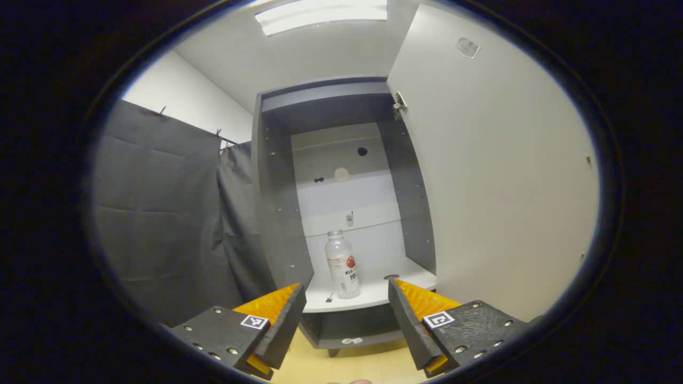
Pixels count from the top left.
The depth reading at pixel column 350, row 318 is 495 mm.
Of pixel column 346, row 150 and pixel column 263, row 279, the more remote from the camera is pixel column 263, row 279.
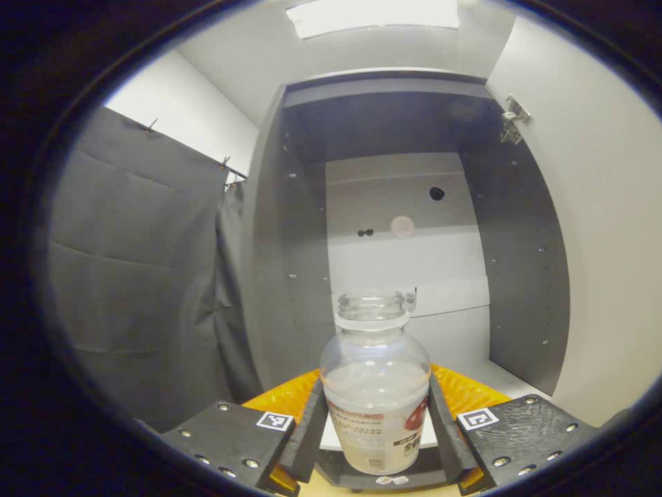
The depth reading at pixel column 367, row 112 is 324 mm.
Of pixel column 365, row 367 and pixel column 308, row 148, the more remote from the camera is pixel column 308, row 148.
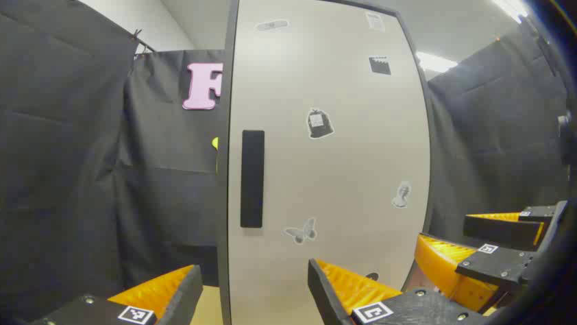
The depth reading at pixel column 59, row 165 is 503 mm.
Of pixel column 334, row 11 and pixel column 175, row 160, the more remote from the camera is pixel column 175, row 160.
